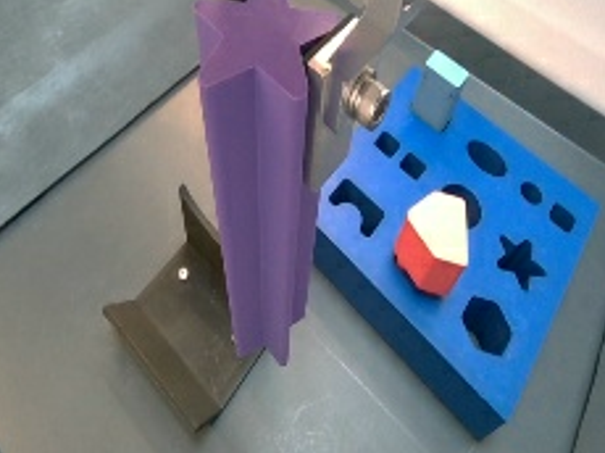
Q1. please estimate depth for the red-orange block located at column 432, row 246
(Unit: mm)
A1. 331 millimetres

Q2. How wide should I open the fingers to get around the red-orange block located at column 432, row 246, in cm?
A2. 5.7 centimetres

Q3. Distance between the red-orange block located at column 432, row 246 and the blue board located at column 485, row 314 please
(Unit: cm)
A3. 10.0 centimetres

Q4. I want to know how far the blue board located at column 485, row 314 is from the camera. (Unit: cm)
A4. 38.1 centimetres

